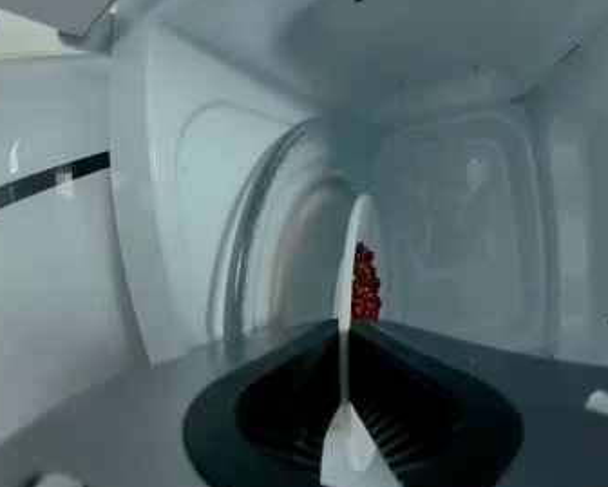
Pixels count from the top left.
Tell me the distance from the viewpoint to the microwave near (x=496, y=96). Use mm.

178 mm

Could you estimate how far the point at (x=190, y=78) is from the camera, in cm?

8.2 cm

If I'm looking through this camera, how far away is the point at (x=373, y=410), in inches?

3.7 in

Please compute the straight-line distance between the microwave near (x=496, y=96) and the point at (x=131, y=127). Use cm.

26.1 cm

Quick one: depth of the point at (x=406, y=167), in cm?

25.4 cm

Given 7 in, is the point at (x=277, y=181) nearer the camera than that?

yes

